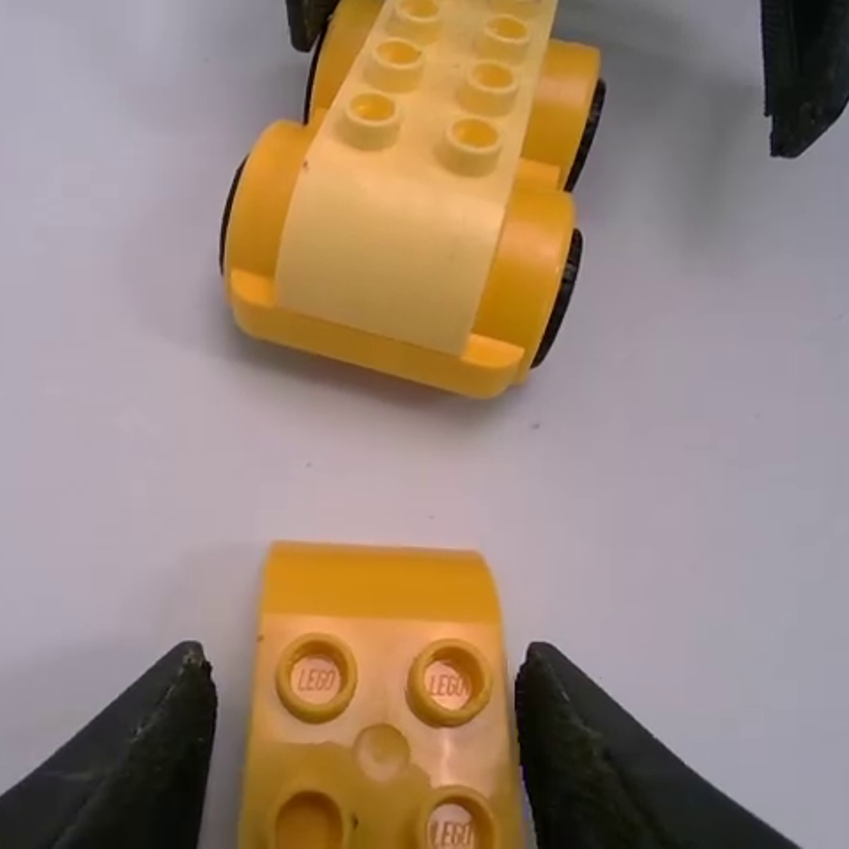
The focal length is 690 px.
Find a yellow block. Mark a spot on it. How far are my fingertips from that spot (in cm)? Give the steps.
Where the fingertips would meet: at (363, 681), depth ≈ 9.5 cm
Yellow block: at (382, 741), depth ≈ 8.2 cm
Forward = object depth - fingertip depth = 8.2 - 9.5 = -1.3 cm
Right of the fingertips ≈ 0.2 cm
Down from the fingertips ≈ 0.3 cm
Distance = sqrt(forward^2 + right^2 + down^2) = sqrt((-1.3)^2 + 0.2^2 + 0.3^2) = 1.3 cm
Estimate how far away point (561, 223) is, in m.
0.110
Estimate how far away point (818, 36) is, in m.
0.124
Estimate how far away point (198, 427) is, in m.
0.123
